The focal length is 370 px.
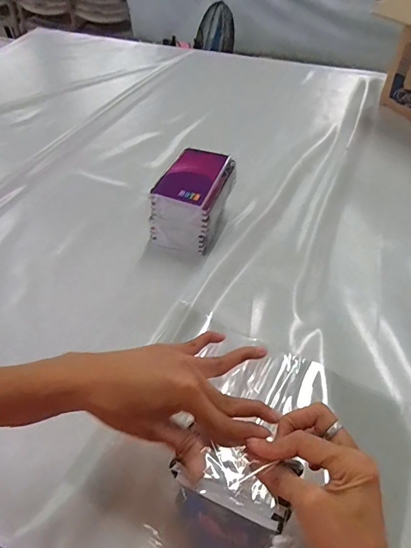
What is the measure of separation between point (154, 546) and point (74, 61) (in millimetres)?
1359

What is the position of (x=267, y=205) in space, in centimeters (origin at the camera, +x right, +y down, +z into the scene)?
(11.6, -12.9, 69.2)

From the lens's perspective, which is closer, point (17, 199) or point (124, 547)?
point (124, 547)

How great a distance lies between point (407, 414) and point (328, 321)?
14.5 cm

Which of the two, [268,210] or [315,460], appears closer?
[315,460]

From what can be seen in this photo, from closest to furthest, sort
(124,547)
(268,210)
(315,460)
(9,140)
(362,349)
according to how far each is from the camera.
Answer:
(315,460) < (124,547) < (362,349) < (268,210) < (9,140)

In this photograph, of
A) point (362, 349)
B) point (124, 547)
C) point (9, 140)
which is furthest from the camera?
point (9, 140)

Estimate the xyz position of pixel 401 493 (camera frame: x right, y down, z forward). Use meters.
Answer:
(0.206, 0.231, 0.385)

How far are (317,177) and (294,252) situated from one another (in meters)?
0.206

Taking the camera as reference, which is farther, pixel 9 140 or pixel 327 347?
pixel 9 140

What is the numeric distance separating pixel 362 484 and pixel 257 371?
24.0 centimetres

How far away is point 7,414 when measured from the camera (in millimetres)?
271

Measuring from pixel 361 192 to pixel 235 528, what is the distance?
0.605 m

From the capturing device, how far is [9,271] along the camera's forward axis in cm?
58.5

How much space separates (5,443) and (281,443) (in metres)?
0.320

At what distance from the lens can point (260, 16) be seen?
6.048 ft

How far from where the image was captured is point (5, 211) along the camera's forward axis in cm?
66.9

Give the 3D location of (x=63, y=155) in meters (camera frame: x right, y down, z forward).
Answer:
(-0.308, -0.257, 0.794)

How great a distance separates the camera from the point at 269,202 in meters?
0.699

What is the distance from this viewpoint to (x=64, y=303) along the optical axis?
536 millimetres

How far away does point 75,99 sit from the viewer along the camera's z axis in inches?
39.47

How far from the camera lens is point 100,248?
24.47 inches

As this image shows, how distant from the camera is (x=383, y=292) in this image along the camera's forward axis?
54.8 centimetres
